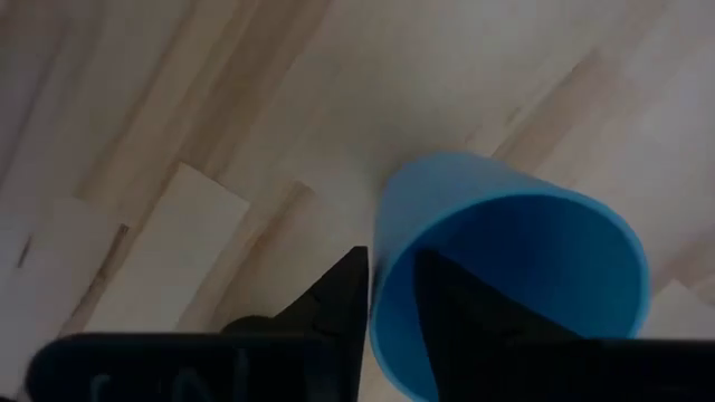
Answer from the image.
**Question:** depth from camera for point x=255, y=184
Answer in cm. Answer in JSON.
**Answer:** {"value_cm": 19.7}

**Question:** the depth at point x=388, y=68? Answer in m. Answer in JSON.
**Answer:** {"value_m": 0.179}

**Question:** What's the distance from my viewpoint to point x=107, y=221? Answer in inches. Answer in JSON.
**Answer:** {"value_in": 7.9}

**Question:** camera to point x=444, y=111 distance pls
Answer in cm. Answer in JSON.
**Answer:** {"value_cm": 18.7}

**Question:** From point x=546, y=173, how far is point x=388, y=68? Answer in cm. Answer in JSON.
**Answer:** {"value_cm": 10.5}

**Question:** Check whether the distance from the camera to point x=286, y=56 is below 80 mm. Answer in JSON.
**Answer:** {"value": false}

